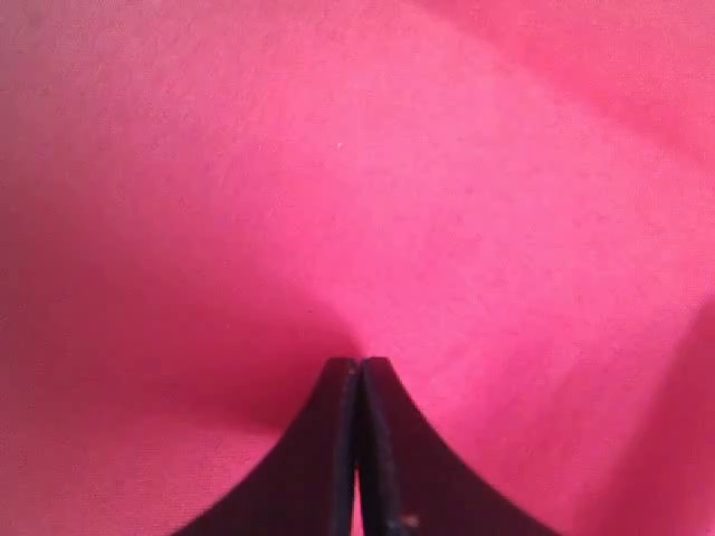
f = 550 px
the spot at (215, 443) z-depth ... 11.7cm
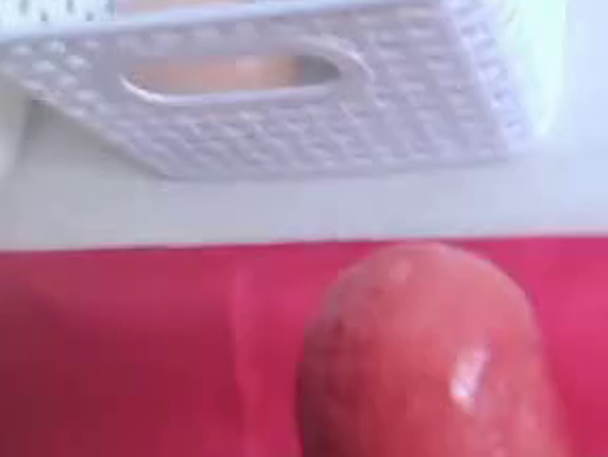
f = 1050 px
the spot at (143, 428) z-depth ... 28.2cm
